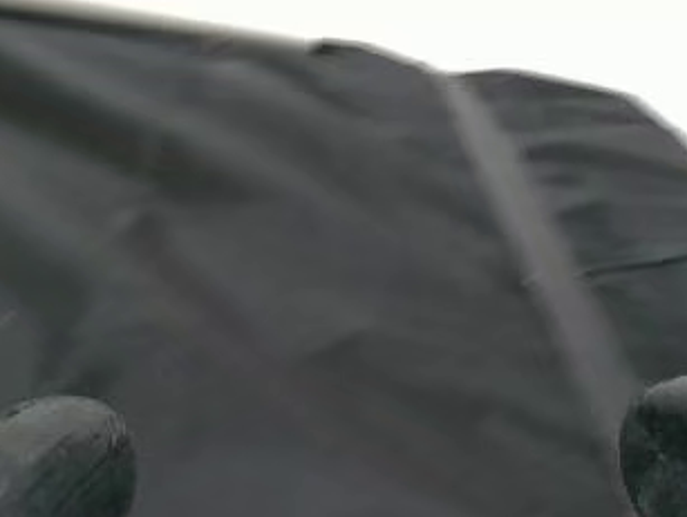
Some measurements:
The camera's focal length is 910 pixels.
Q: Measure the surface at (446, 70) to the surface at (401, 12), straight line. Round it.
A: 4 centimeters
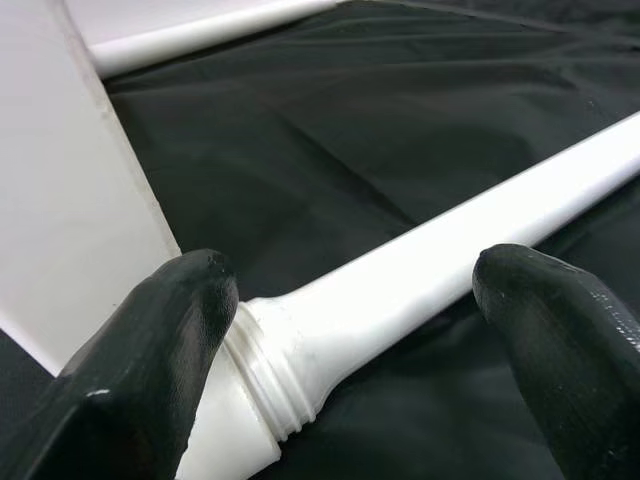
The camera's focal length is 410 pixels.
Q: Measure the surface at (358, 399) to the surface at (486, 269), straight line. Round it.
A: 8 centimeters
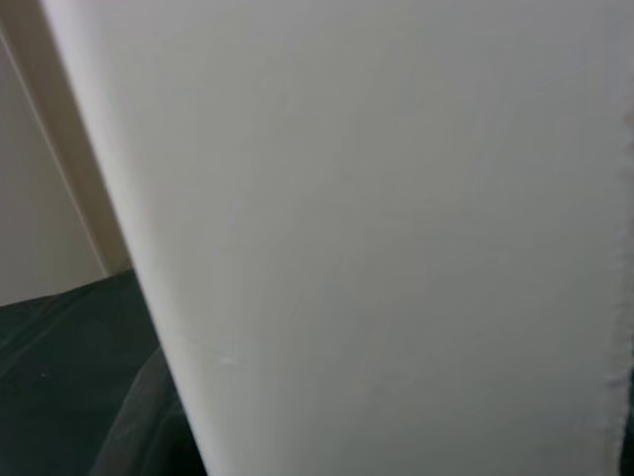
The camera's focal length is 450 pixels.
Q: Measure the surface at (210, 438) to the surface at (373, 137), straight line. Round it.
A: 4 centimeters
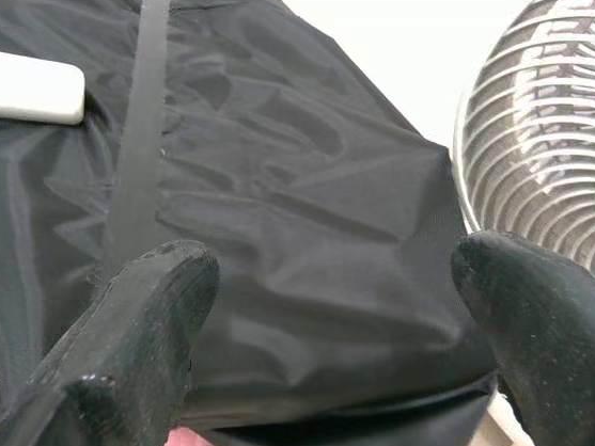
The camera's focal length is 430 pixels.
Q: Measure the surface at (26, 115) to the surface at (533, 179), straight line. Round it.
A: 25 centimeters
